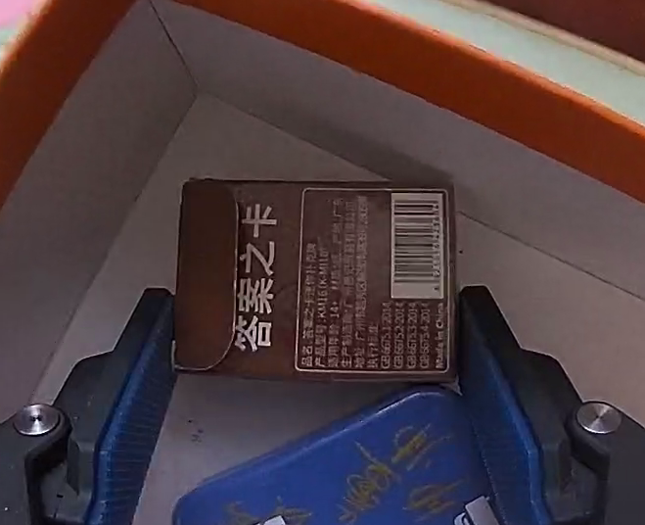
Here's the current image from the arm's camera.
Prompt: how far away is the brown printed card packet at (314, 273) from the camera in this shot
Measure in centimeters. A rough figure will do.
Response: 11 cm or so.

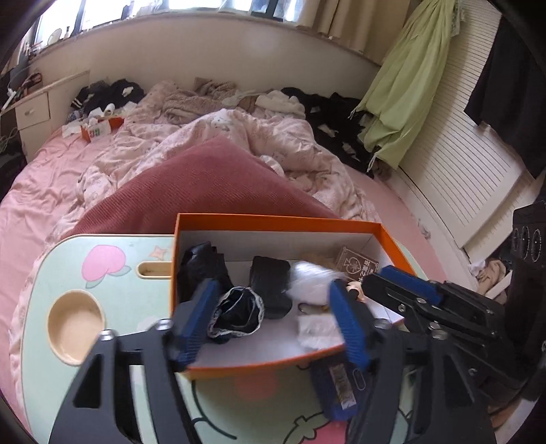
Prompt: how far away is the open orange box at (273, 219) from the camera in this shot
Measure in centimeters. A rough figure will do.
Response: 19 cm or so.

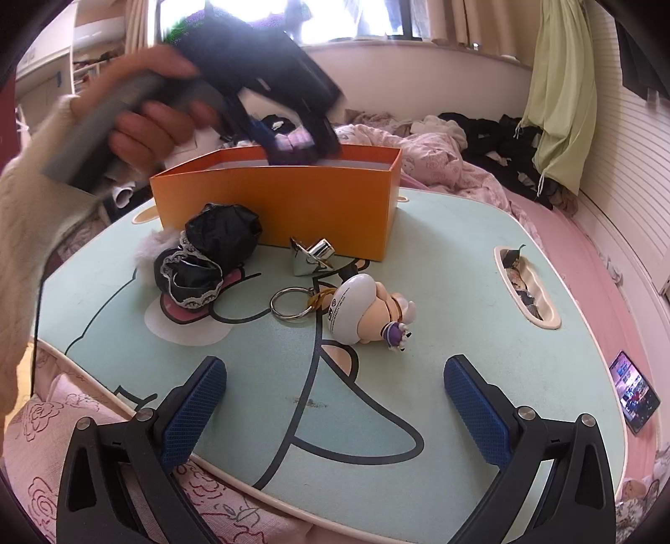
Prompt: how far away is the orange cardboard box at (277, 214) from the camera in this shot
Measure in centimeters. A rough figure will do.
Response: 19 cm or so.

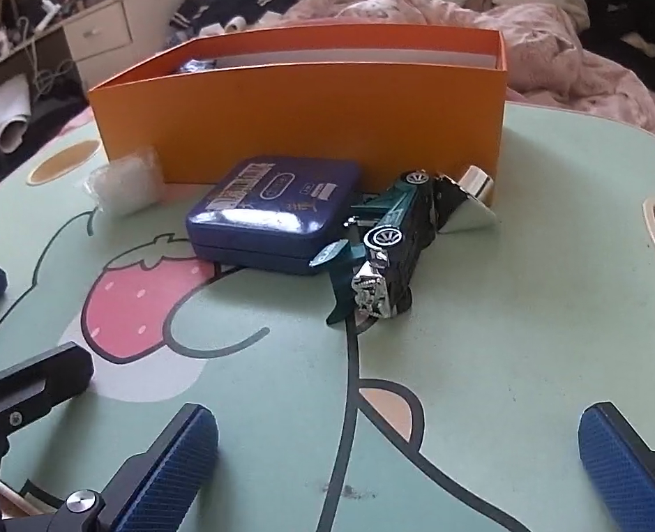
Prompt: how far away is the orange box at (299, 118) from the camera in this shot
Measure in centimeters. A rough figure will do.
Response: 20 cm or so.

